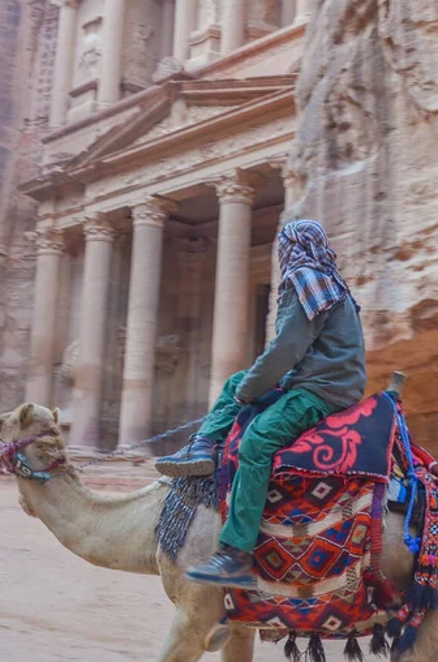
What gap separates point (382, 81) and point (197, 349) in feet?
72.1

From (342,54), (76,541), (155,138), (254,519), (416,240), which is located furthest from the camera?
(155,138)

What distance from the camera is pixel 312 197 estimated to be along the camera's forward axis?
305 inches

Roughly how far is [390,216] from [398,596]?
388cm

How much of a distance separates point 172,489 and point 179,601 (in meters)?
0.57

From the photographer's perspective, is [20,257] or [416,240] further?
[20,257]

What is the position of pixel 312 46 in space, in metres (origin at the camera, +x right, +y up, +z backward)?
(0.97, 2.97, -8.82)

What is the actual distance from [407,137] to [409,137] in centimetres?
3

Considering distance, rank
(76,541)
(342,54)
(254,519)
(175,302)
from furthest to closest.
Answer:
(175,302) → (342,54) → (76,541) → (254,519)

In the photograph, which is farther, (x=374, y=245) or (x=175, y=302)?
(x=175, y=302)

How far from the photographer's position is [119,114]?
29081mm

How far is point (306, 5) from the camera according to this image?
24.7 metres

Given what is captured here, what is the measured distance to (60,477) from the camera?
4566mm

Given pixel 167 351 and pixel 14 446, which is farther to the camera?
pixel 167 351

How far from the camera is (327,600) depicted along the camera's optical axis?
150 inches

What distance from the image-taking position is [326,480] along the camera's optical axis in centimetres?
382

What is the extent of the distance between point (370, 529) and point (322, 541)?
0.72ft

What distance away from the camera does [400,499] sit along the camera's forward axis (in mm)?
3854

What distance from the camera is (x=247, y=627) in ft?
13.9

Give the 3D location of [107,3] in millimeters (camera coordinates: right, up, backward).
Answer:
(-4078, 11995, -30984)

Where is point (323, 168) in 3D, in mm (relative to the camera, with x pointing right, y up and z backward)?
(964, 1491, -7770)

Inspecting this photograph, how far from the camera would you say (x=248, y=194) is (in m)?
23.4

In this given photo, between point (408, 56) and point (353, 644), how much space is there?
485 centimetres
